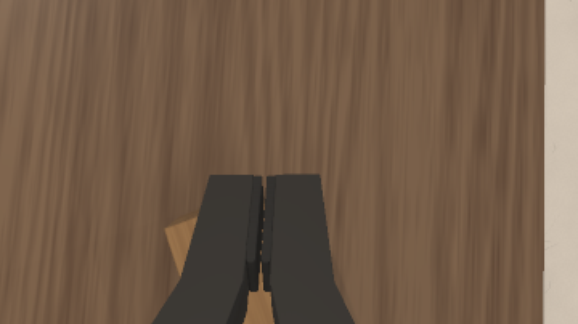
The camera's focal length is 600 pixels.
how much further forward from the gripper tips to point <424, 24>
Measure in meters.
Close to 0.155 metres.

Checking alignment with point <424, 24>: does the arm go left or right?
Confirmed: right.

